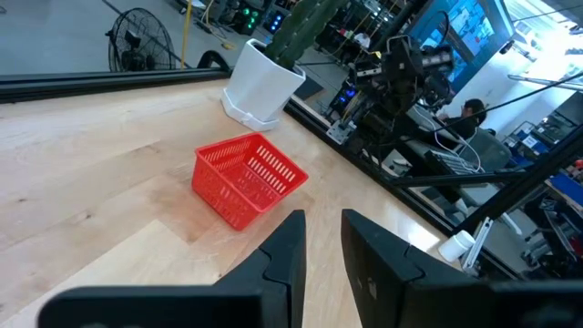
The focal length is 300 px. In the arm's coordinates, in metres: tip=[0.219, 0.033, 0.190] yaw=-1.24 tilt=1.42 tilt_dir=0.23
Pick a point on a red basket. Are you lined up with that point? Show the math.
Red basket: at (248, 176)
Spot straight below the gripper: below the image
Offset right in the image ≈ 0.028 m
Offset up in the image ≈ 0.314 m
Image right, in the arm's axes = (cos(yaw), sin(yaw)) = (cos(-1.24), sin(-1.24)) = (0.325, -0.946)
Image up, in the arm's axes = (-sin(yaw), cos(yaw)) = (0.946, 0.325)
Move = offset right * image right + offset up * image up = 0.028 * (0.325, -0.946) + 0.314 * (0.946, 0.325) = (0.306, 0.076) m
Goal = tip + move = (0.219, 0.033) + (0.306, 0.076) = (0.525, 0.109) m
Distance to move = sqrt(0.306^2 + 0.076^2) = 0.315 m
Lined up (within 0.02 m)? 0.315 >= 0.02, so no
